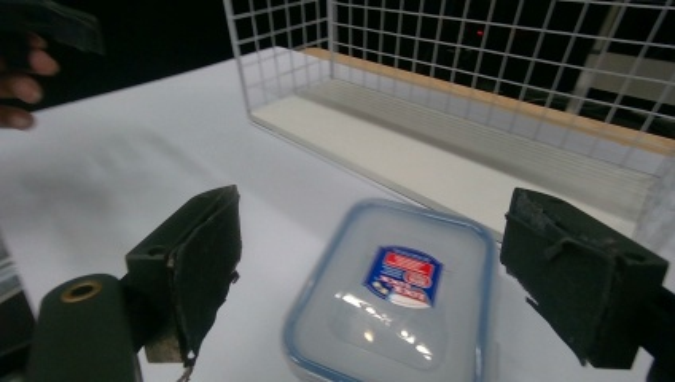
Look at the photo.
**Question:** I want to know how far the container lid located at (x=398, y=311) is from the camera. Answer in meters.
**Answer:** 0.167 meters

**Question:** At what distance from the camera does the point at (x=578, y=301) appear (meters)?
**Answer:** 0.068 meters

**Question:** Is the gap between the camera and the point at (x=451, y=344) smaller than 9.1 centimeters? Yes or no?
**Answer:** no

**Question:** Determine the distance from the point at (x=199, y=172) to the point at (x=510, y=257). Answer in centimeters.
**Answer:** 32.7 centimeters

